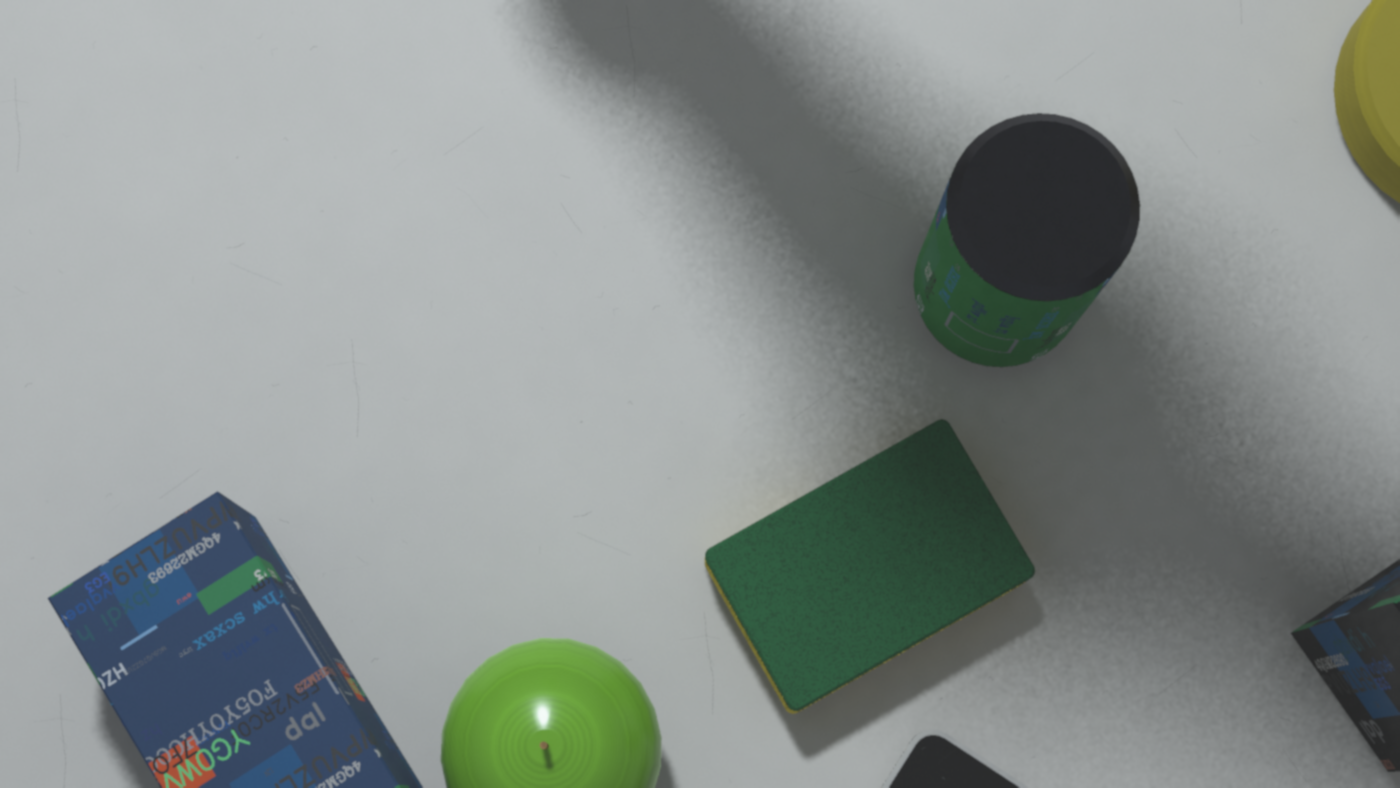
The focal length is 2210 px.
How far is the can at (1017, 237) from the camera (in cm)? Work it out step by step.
Actual size ~ 6.3 cm
Edge pixels: (939, 204), (1110, 278)
Size in pixels = sqrt((1110 - 939)**2 + (278 - 204)**2) = 186 px
Distance = focal length * actual size / size in pixels = 2210 * 6.3 / 186 = 74.9 cm
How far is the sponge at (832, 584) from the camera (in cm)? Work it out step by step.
Actual size ~ 10.6 cm
Edge pixels: (744, 635), (991, 494)
Size in pixels = sqrt((991 - 744)**2 + (635 - 494)**2) = 284 px
Distance = focal length * actual size / size in pixels = 2210 * 10.6 / 284 = 82.5 cm
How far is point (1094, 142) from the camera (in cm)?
75.3
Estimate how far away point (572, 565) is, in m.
0.848
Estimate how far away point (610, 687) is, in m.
0.778
